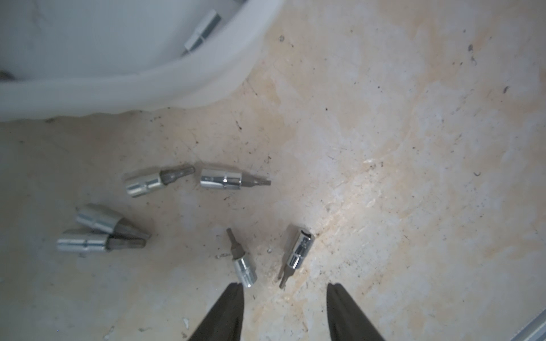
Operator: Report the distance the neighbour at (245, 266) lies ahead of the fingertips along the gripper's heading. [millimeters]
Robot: 16 mm
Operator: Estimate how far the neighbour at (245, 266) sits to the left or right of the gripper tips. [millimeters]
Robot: left 19 mm
